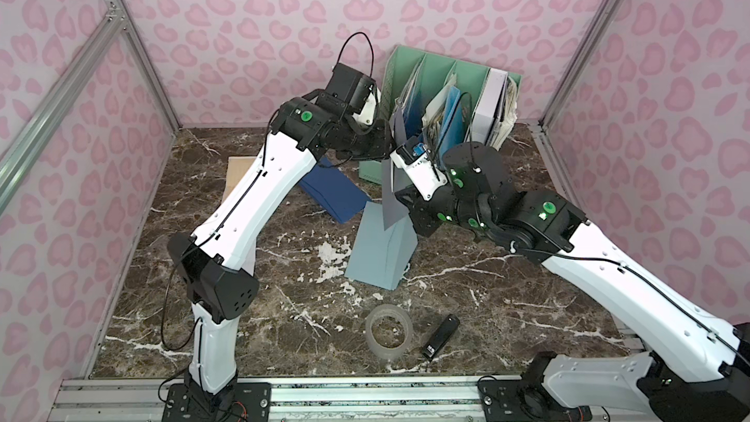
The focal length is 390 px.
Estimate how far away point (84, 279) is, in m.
0.867
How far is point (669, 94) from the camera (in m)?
0.824
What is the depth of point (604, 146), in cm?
102.4
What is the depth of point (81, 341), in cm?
83.6
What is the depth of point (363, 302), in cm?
88.2
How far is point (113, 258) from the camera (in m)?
0.960
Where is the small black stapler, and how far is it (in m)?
(442, 334), 0.809 m
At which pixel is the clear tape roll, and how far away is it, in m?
(389, 328), 0.845 m
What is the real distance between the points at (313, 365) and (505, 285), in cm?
46.7
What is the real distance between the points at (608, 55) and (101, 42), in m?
1.225
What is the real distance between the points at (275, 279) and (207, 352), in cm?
33.6
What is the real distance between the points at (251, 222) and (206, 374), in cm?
30.5
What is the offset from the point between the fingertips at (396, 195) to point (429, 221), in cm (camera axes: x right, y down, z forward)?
3.8, 3.1, -9.1
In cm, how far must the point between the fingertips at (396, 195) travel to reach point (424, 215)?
10.4
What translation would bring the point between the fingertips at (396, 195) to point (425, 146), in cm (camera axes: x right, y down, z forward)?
2.2, -8.5, -13.2
